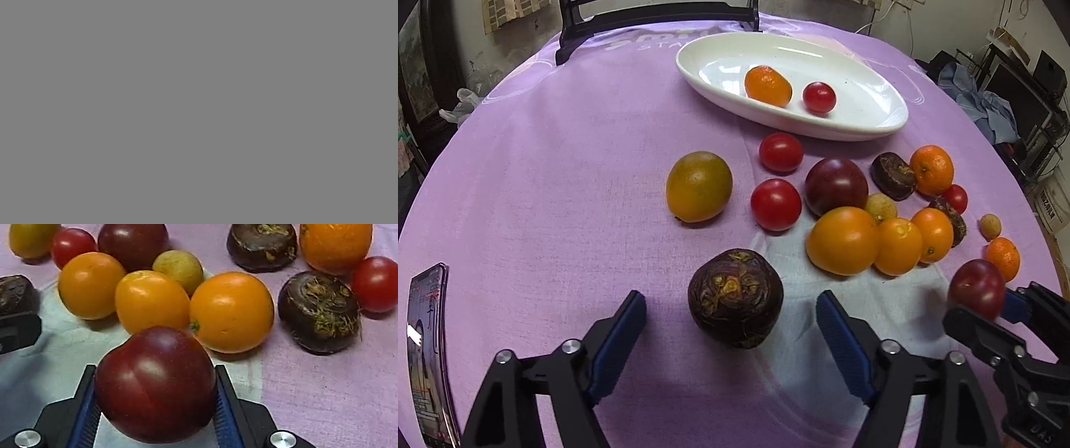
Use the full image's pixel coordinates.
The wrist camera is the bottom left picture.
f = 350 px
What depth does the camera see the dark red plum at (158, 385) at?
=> Somewhere near 9.7 cm.
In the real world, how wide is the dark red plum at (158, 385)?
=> Looks like 3.8 cm.
